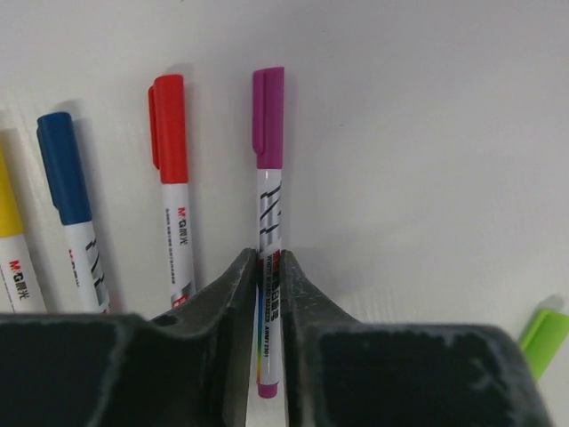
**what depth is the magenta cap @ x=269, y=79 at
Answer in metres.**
Maybe 0.134 metres.

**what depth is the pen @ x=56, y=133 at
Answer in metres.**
Maybe 0.129 metres.

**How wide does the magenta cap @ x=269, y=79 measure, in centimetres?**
roughly 1.2 centimetres

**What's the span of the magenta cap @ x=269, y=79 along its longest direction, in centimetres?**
I'd say 3.8 centimetres.

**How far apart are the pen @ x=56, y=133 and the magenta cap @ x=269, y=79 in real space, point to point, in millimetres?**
Straight line: 83 millimetres.

